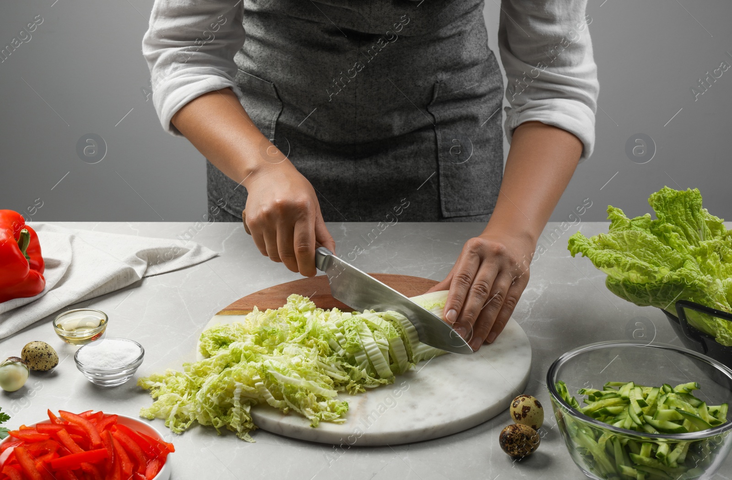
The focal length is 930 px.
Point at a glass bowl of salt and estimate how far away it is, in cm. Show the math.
Pixel: (109, 361)
Edges: (76, 366), (144, 355)
Size in the image = sqrt((144 - 76)^2 + (366 - 355)^2) = 69 px
True size: about 6.8 cm
Depth = focal length * true size / size in the image = 930 * 6.8 / 69 = 91.7 cm
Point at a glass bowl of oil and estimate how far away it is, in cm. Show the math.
Pixel: (80, 325)
Edges: (53, 329), (108, 322)
Size in the image = sqrt((108 - 53)^2 + (329 - 322)^2) = 55 px
True size: about 6.0 cm
Depth = focal length * true size / size in the image = 930 * 6.0 / 55 = 101.5 cm
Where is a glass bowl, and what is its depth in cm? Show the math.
Pixel: (112, 372)
Edges: (77, 368), (141, 362)
Size in the image = sqrt((141 - 77)^2 + (368 - 362)^2) = 64 px
True size: about 6.4 cm
Depth = focal length * true size / size in the image = 930 * 6.4 / 64 = 93.0 cm
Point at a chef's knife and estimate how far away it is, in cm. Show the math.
Pixel: (386, 300)
Edges: (315, 260), (472, 352)
Size in the image = sqrt((472 - 315)^2 + (352 - 260)^2) = 182 px
True size: about 19.2 cm
Depth = focal length * true size / size in the image = 930 * 19.2 / 182 = 98.1 cm
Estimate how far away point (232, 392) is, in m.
0.876
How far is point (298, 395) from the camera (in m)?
0.866
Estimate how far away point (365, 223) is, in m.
1.287
